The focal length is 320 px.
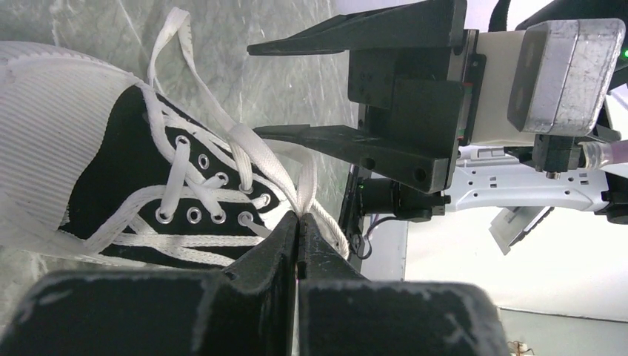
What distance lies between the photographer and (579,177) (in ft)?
1.339

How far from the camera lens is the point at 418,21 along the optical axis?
0.158m

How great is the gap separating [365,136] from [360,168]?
374 mm

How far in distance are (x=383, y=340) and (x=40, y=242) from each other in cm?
14.0

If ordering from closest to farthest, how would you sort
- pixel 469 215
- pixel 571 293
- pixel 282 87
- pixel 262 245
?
pixel 262 245 → pixel 282 87 → pixel 469 215 → pixel 571 293

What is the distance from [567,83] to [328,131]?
0.129 m

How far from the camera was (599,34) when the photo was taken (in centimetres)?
11.0

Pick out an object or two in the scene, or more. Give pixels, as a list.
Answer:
- lace [237,142]

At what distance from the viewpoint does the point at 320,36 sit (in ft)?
0.600

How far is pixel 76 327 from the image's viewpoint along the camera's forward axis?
0.101 ft

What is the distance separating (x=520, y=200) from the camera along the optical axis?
0.448 metres

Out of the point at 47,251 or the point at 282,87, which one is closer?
the point at 47,251

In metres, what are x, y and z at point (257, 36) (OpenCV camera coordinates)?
(-0.056, -0.143, 0.318)

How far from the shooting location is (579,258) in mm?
1636

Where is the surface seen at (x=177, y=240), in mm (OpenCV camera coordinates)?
(-66, 30, 156)

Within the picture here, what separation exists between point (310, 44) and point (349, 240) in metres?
0.364

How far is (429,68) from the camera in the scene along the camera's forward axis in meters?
0.176

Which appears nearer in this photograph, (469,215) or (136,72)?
(136,72)
